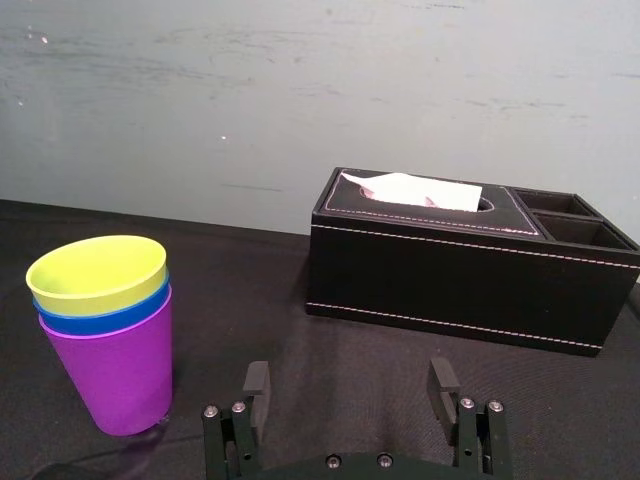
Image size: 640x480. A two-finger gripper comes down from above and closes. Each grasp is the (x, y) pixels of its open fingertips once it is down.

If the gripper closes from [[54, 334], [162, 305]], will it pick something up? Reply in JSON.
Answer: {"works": false, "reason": "too_narrow"}

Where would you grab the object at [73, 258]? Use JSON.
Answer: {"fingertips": [[15, 334], [190, 289]]}

